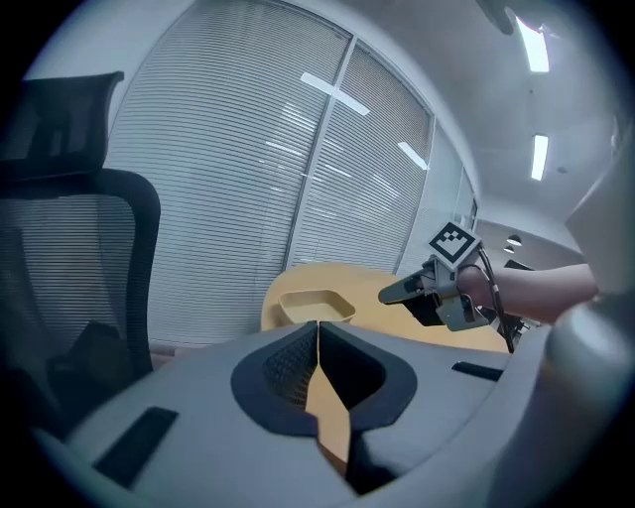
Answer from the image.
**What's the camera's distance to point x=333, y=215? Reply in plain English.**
Depth: 0.984 meters.

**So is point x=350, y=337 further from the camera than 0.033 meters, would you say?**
yes

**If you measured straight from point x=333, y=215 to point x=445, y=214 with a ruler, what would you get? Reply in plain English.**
Straight line: 2.012 meters.

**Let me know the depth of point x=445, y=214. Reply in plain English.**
1.804 meters.

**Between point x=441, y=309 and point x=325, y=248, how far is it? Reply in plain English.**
The distance is about 0.856 meters.

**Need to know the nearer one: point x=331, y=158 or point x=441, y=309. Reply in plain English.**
Point x=441, y=309 is nearer.

